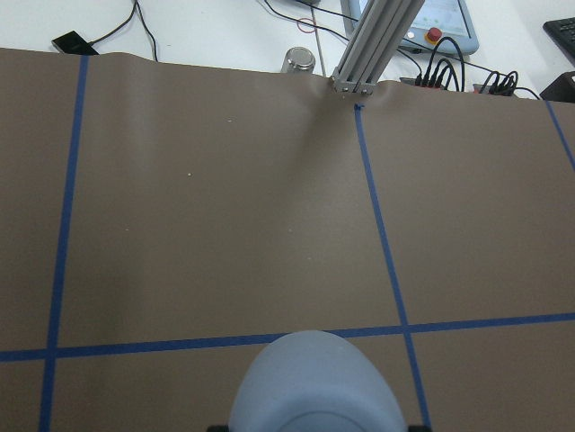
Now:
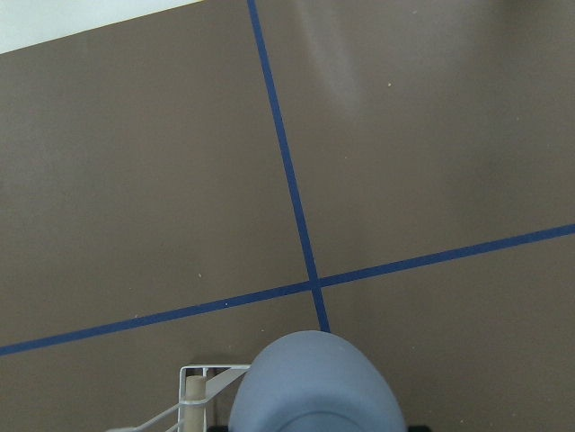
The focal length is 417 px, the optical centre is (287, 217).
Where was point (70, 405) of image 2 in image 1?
out of view
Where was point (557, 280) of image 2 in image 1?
hidden
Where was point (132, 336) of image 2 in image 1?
out of view
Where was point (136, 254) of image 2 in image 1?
out of view
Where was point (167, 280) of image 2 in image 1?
out of view
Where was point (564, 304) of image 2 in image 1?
hidden
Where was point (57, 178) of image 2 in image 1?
out of view
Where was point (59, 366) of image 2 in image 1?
out of view
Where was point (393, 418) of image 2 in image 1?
on the gripper
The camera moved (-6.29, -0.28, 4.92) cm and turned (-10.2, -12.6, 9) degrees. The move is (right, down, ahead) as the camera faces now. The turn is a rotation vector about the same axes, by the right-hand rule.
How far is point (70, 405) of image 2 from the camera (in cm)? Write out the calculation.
In image 1: out of view, so can't triangulate
Depth ~ 46.6 cm
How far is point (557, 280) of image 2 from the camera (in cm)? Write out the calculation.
In image 1: hidden, so can't triangulate
Depth ~ 43.8 cm
